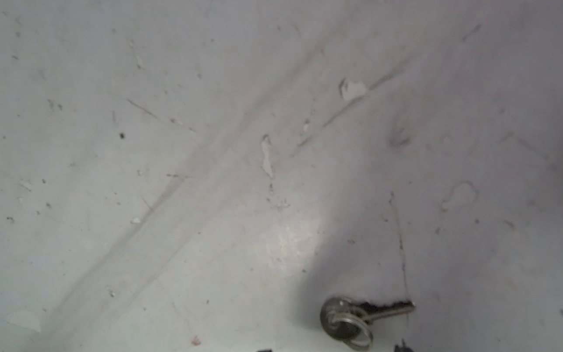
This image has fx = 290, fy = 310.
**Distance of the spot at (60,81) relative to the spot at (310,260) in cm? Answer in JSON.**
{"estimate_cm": 10.8}

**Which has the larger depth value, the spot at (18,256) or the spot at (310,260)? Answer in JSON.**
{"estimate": "spot at (18,256)"}

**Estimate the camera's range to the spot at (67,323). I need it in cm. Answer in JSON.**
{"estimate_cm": 16.6}

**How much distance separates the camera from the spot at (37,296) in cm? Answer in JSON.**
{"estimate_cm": 16.9}

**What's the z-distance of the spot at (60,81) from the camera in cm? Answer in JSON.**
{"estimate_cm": 12.3}

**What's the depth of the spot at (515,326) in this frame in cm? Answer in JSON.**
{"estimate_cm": 7.6}

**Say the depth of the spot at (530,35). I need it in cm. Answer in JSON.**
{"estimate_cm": 6.1}

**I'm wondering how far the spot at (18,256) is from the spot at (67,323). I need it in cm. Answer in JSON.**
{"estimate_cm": 3.8}

